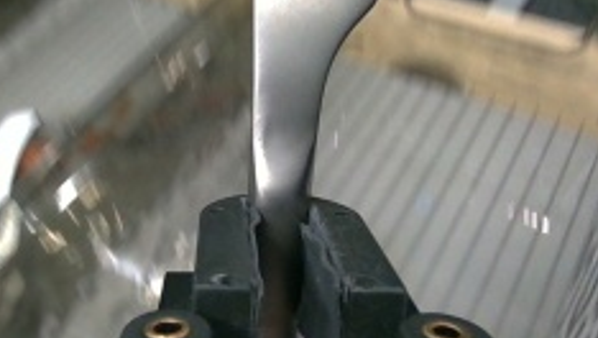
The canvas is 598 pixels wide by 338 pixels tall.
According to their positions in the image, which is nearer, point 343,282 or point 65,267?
point 343,282

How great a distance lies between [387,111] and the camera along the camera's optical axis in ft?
0.949

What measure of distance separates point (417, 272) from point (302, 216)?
0.486 feet

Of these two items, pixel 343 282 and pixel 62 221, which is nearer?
pixel 343 282

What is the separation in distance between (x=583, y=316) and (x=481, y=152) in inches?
3.74

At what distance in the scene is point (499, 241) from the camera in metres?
0.242

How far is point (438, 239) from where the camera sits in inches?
9.57

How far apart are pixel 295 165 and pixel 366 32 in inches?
8.80

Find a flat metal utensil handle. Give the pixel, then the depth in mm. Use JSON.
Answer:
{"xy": [305, 34], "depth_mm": 93}

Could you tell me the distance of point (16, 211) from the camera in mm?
171

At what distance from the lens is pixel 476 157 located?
0.270 meters

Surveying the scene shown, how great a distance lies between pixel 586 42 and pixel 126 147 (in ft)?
0.669

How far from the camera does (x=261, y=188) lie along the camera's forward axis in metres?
0.097

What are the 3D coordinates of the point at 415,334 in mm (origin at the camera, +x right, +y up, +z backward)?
(14, -20, -69)

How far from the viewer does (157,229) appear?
237 millimetres

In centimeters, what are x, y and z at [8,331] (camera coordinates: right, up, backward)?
(-10.7, -6.0, -19.0)

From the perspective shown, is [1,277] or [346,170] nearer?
[1,277]

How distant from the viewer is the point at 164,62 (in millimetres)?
216
